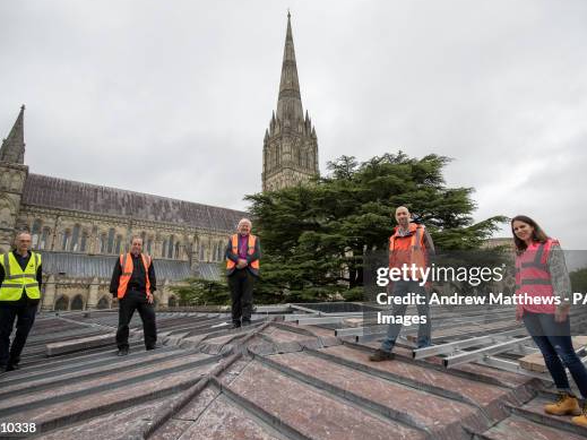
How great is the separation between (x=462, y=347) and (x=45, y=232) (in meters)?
45.0

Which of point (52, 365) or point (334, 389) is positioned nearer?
point (334, 389)

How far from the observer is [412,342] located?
4.19 meters

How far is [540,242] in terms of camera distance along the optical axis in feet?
9.56

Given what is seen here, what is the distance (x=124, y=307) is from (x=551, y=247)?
5.42 meters

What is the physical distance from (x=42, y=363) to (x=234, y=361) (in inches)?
113

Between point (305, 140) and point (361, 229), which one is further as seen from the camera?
point (305, 140)

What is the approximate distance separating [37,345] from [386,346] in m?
6.55

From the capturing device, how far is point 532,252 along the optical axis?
2913mm

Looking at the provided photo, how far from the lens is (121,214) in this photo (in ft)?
137

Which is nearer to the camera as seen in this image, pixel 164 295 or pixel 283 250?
pixel 283 250

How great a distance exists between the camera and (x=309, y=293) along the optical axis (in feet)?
42.2

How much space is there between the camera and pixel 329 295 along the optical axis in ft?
49.5

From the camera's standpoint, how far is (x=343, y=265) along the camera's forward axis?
47.2ft

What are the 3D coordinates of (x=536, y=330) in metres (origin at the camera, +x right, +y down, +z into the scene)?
(2.17, 0.99, 2.77)

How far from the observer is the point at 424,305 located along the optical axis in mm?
3833

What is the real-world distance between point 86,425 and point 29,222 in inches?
1736

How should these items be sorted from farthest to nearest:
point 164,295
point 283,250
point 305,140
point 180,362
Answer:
point 305,140
point 164,295
point 283,250
point 180,362

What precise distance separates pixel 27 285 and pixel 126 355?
200 centimetres

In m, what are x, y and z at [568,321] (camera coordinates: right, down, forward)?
(2.27, 0.84, 2.55)

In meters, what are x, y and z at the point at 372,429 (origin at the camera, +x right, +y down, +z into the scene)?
(0.50, 1.31, 1.97)

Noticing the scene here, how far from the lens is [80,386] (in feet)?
9.54

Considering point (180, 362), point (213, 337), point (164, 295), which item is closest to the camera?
point (180, 362)
